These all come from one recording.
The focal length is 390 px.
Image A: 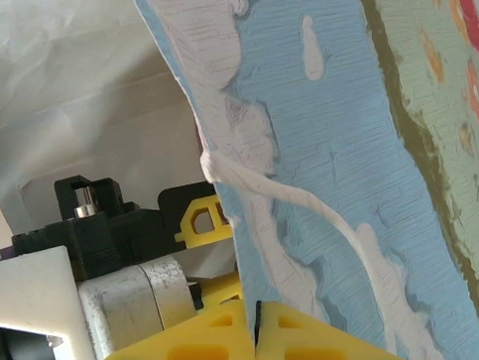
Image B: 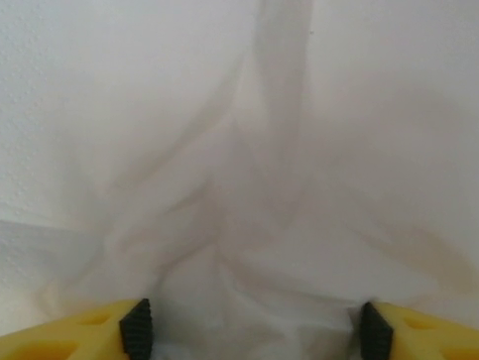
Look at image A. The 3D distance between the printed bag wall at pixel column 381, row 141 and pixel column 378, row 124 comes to 0.007 m.
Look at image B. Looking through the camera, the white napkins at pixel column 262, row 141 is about 0.092 m away.
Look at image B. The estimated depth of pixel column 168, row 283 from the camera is 0.084 m.
